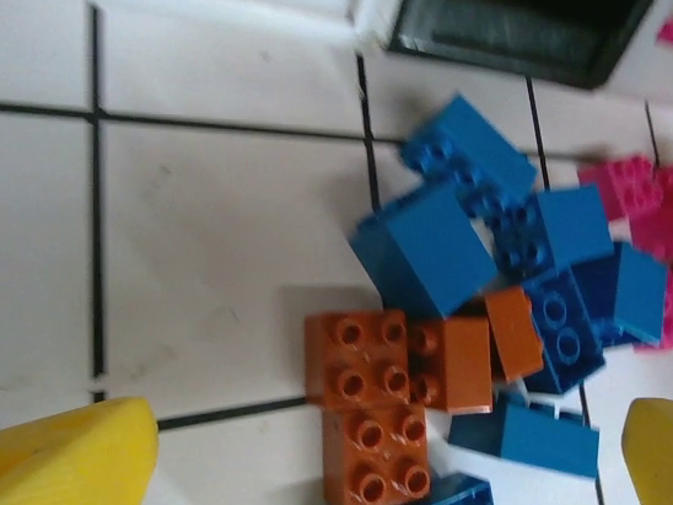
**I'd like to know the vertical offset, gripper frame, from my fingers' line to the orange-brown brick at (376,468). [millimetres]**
Down by 62 mm

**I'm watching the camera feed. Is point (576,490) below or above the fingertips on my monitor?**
Below

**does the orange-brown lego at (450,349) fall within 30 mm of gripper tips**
No

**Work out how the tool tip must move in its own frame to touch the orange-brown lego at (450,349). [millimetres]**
Right by 22 mm, down by 33 mm, forward by 63 mm

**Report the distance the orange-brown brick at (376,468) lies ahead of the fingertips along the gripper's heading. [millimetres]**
Approx. 39 mm

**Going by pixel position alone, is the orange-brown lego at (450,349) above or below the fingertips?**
Above

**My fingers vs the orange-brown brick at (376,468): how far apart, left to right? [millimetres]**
Left by 3 mm

